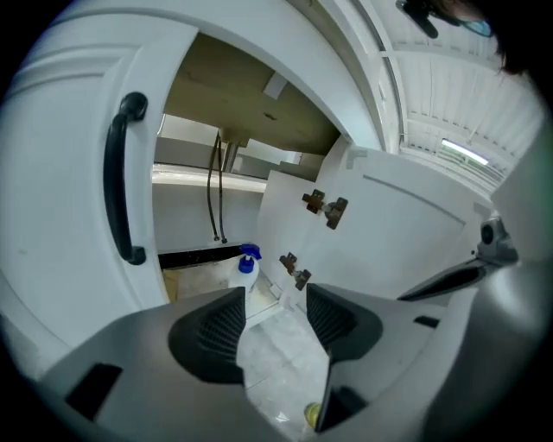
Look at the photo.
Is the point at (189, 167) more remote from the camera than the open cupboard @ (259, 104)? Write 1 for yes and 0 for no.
1
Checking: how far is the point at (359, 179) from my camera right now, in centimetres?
20.7cm
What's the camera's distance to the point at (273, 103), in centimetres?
15.4cm
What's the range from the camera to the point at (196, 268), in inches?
14.8in
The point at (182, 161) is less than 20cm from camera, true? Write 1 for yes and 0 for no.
0
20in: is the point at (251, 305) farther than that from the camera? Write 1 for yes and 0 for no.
0
